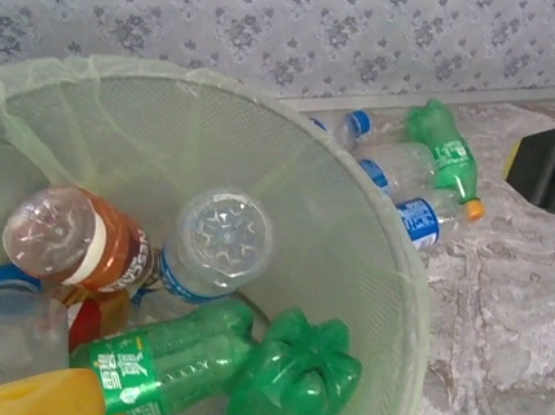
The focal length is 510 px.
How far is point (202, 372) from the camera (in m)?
0.311
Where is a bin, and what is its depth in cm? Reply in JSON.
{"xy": [142, 132], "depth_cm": 30.5}
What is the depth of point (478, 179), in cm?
67.3
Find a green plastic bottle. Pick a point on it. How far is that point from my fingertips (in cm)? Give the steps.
Where the fingertips would meet: at (353, 395), depth ≈ 9.3 cm
Green plastic bottle: at (157, 369), depth ≈ 29.9 cm
Forward = object depth − fingertip depth = 29.9 − 9.3 = 20.6 cm
Right of the fingertips ≈ -11.3 cm
Down from the fingertips ≈ 6.2 cm
Straight-line distance = √(forward² + right² + down²) = √(20.6² + (-11.3)² + 6.2²) = 24.3 cm
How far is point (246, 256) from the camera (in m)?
0.308
